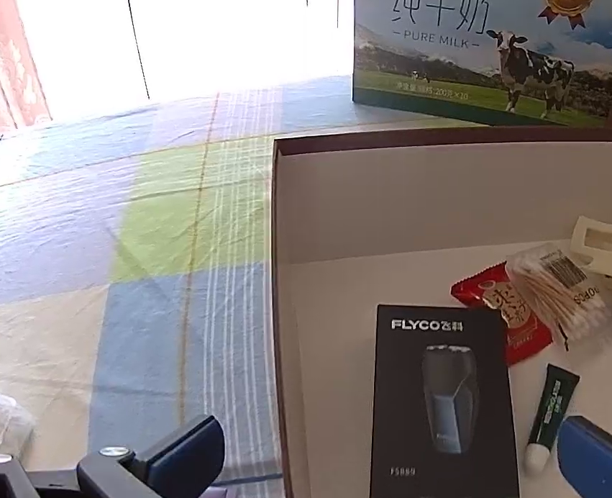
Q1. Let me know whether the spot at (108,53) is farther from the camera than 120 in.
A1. No.

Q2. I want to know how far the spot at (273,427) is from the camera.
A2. Approximately 13.0 in.

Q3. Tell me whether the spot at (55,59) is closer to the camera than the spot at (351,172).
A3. No.

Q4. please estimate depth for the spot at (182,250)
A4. Approximately 17.6 in.

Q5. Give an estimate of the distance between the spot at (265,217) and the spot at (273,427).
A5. Approximately 7.7 in.

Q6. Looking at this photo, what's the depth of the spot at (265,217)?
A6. Approximately 18.3 in.

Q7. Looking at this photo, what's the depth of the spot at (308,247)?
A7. Approximately 16.1 in.

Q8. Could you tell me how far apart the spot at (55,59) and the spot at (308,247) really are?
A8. Approximately 52.8 in.

